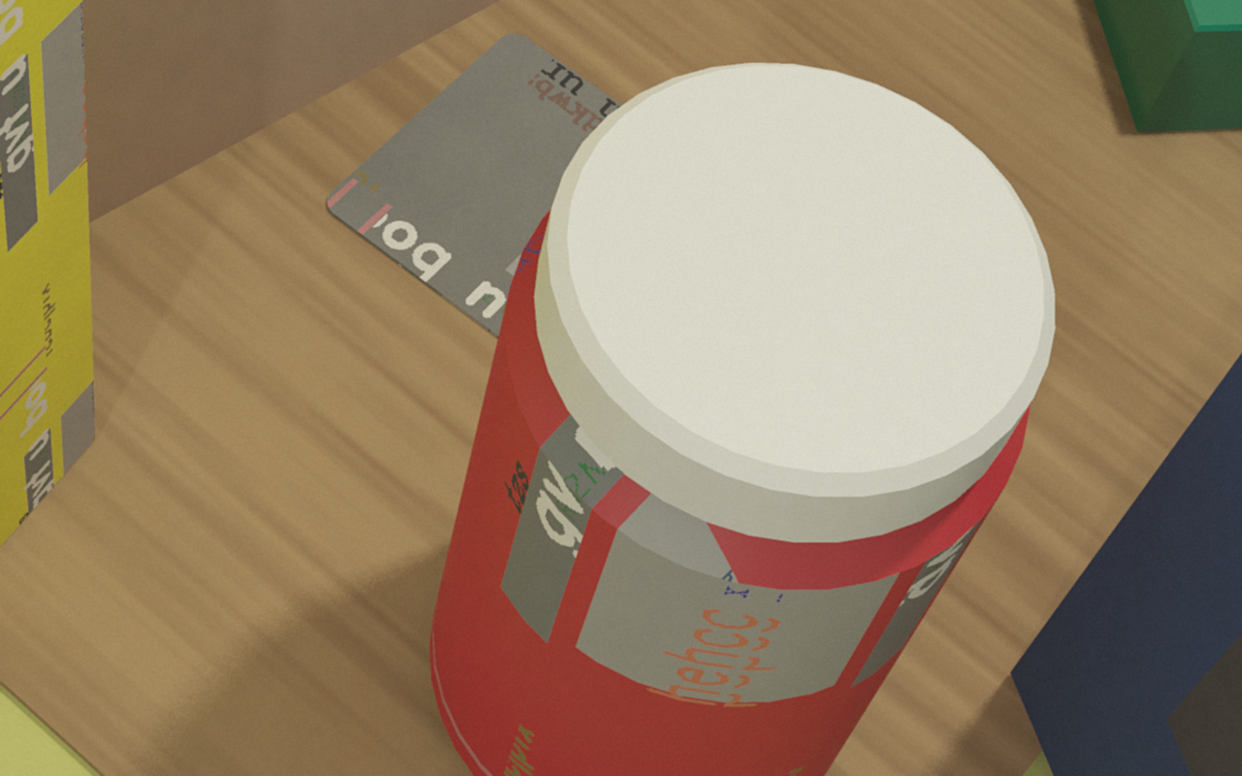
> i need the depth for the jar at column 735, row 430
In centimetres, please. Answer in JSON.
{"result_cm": 27}
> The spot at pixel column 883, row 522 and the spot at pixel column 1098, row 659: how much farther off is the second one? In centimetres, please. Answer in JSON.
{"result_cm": 9}
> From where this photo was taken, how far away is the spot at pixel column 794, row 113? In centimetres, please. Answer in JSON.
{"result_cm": 30}
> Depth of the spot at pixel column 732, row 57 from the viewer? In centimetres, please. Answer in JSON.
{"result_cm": 45}
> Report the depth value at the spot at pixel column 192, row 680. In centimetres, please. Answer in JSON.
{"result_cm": 37}
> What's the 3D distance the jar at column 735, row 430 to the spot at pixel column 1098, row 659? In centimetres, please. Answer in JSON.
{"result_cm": 12}
